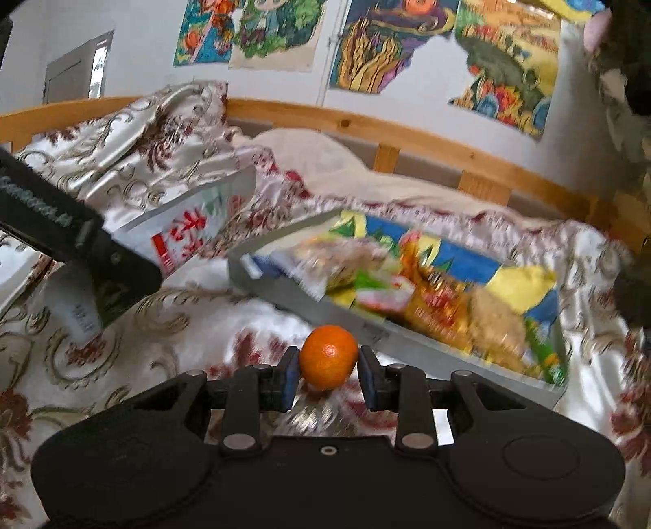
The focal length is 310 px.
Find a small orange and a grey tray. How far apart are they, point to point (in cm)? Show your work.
Small orange: at (328, 356), depth: about 13.0 cm
Grey tray: at (407, 340), depth: about 22.8 cm
Offset across the image: about 6.2 cm
Depth offset = 22.8 - 13.0 = 9.8 cm
Straight-line distance = sqrt(offset across the image^2 + depth offset^2) = sqrt(6.2^2 + 9.8^2) = 11.6 cm
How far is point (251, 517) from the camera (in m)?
0.036
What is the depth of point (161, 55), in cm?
70.0
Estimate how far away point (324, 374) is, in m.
0.129
